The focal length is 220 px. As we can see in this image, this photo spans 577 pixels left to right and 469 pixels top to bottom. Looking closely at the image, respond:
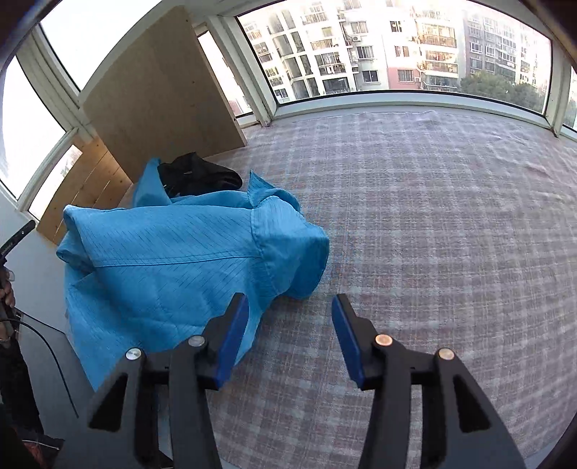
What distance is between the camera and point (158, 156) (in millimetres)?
544

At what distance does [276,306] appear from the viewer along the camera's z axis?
0.897 ft

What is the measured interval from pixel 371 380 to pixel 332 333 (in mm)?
181

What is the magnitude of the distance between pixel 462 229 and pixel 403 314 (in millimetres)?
145

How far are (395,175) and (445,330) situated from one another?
240mm

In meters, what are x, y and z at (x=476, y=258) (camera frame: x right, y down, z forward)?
(0.238, 0.024, 0.208)

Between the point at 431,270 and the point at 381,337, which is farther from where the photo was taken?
the point at 431,270

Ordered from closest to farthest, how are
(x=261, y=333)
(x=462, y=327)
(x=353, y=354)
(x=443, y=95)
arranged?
(x=353, y=354)
(x=462, y=327)
(x=261, y=333)
(x=443, y=95)

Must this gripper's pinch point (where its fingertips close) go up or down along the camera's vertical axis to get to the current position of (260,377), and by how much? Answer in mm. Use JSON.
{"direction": "down", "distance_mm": 129}

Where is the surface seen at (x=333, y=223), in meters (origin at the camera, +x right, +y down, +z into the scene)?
(0.062, -0.023, 0.308)

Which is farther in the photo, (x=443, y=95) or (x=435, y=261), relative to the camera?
(x=443, y=95)

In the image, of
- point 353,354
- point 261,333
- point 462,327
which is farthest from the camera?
point 261,333

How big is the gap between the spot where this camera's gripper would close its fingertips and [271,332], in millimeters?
151

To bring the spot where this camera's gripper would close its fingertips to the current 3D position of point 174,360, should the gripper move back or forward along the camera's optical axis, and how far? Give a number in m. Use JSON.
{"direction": "back", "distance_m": 0.067}

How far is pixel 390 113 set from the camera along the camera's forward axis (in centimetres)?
40.5

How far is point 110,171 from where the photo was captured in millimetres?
648

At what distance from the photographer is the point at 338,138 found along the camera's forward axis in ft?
1.328

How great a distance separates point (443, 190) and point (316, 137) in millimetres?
274

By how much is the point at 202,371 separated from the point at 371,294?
0.218 metres

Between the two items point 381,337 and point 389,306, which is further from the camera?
point 389,306

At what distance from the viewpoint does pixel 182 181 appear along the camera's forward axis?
1.311 feet

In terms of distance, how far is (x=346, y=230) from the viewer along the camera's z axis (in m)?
0.296

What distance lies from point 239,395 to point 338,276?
198mm

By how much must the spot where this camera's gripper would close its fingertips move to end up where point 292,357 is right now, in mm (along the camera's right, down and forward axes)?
(2, 100, 104)

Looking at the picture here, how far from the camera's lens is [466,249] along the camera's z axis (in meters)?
0.219

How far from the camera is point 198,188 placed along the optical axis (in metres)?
0.395

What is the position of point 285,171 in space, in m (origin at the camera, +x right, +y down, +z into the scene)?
(-0.008, -0.127, 0.399)
